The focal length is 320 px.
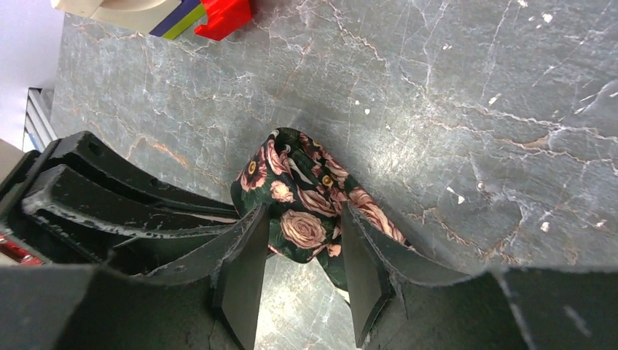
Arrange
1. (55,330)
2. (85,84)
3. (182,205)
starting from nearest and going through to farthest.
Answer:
(55,330) < (182,205) < (85,84)

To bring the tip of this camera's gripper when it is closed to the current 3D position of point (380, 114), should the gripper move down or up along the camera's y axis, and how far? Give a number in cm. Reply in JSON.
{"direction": "up", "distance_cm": 4.7}

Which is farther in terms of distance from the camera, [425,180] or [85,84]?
[85,84]

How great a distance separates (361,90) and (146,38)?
21.6 centimetres

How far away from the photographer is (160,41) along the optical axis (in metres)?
0.26

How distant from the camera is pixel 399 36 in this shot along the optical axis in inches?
5.76

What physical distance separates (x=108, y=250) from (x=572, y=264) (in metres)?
0.18

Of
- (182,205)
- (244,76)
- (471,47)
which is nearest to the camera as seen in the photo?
(471,47)

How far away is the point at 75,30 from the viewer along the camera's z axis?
35.7 cm

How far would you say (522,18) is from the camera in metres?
0.12

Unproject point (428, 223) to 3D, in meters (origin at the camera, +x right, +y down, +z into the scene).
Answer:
(0.057, 0.022, 0.148)

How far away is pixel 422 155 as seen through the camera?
5.74 inches

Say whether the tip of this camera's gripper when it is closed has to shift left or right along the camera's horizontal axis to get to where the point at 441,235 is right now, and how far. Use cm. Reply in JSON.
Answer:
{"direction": "right", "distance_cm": 6.3}

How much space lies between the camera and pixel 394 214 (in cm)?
15.7

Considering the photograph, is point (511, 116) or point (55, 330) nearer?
point (55, 330)

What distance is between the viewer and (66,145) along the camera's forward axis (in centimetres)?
13.8

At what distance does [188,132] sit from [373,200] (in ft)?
0.54

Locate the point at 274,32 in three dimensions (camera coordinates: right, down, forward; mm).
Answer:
(-20, -86, 189)

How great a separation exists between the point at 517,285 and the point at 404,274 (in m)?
0.04

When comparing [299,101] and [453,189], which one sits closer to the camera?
[453,189]

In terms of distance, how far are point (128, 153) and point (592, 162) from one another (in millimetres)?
346

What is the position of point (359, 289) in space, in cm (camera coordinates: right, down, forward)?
(1.5, 3.3, 9.3)

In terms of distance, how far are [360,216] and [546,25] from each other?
0.10 metres

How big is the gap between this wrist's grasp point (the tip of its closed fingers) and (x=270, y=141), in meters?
0.04

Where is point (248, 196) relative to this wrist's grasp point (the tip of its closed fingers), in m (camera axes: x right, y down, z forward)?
(-0.027, -0.007, 0.004)

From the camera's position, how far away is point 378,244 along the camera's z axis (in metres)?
0.09

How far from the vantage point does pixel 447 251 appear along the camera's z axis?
144 millimetres
